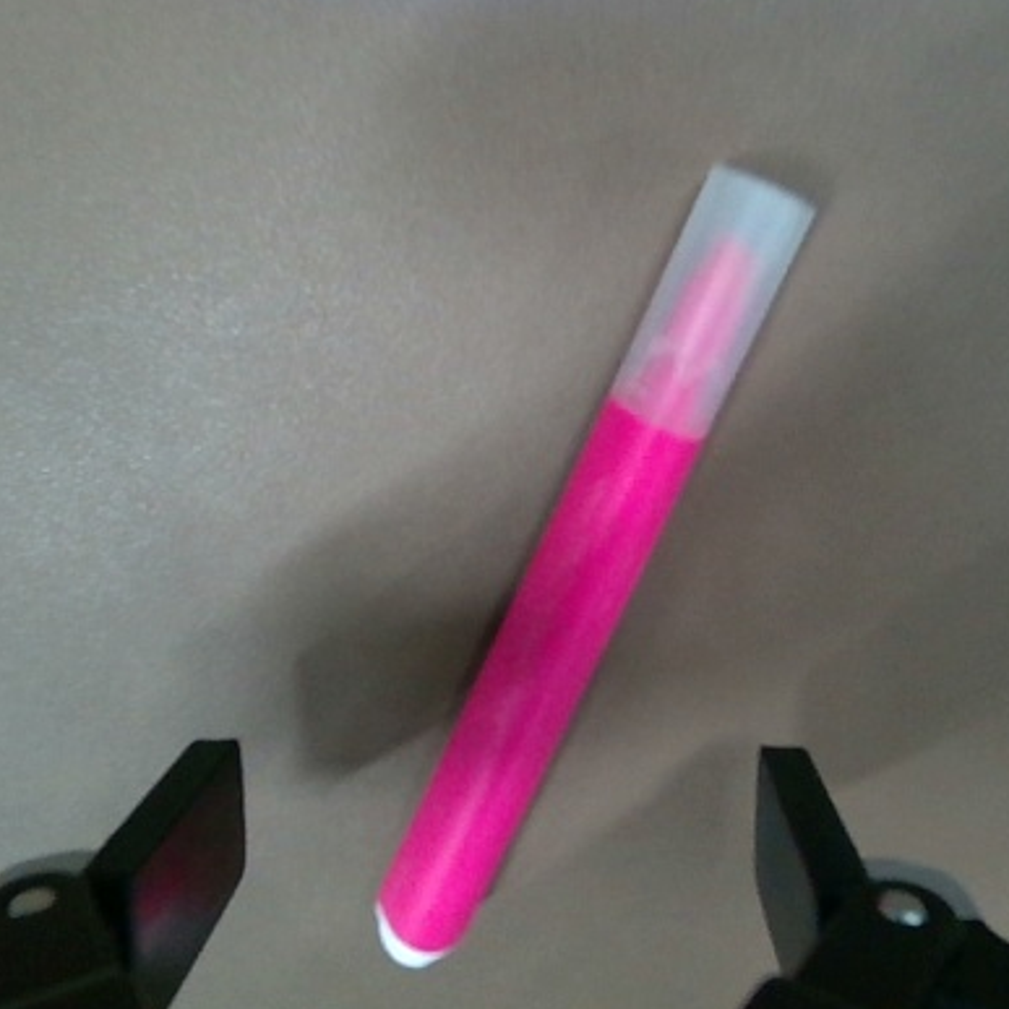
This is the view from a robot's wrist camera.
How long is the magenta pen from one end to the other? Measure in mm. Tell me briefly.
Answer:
I'd put the magenta pen at 137 mm.
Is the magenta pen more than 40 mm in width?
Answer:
Nope.
